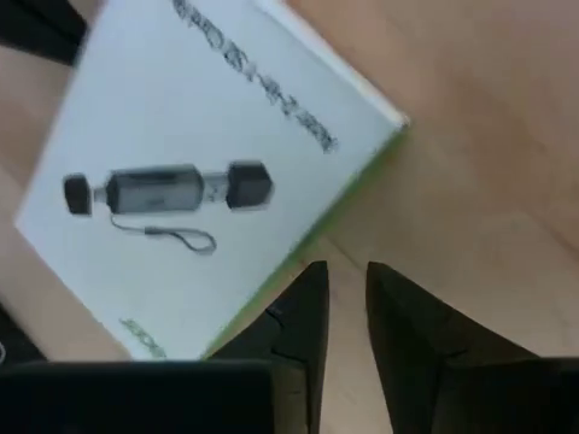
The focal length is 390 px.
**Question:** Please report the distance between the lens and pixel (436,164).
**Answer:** 3.7 inches

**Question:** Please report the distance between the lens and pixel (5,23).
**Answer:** 4.2 inches

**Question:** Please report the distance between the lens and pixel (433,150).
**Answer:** 3.7 inches

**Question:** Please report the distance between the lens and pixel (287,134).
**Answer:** 3.9 inches

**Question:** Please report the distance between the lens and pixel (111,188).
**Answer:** 4.8 inches

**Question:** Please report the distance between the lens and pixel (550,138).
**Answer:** 3.3 inches

